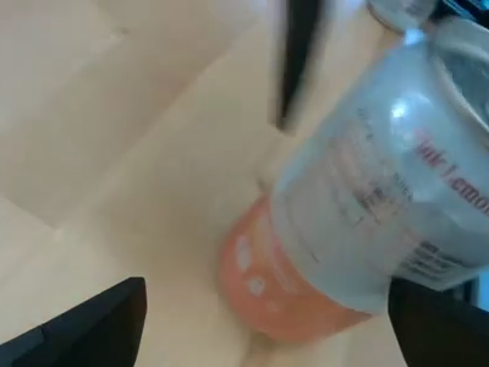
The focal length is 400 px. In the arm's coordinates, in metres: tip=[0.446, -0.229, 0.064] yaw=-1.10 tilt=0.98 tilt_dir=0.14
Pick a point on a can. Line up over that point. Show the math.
Can: pixel (386, 184)
Going straight down, the gripper lands at: (183, 351)
Error right in the image ≈ 0.015 m
Error up in the image ≈ 0.019 m
Image right, in the arm's axes = (cos(yaw), sin(yaw)) = (cos(-1.10), sin(-1.10)) = (0.454, -0.891)
Image up, in the arm's axes = (-sin(yaw), cos(yaw)) = (0.891, 0.454)
Move = error right * image right + error up * image up = 0.015 * (0.454, -0.891) + 0.019 * (0.891, 0.454) = (0.024, -0.005) m
Target = tip + move = (0.446, -0.229) + (0.024, -0.005) = (0.470, -0.234) m
Length of the move = sqrt(0.024^2 + (-0.005)^2) = 0.025 m
Lined up before moving (within 0.02 m)? 0.025 >= 0.02, so no
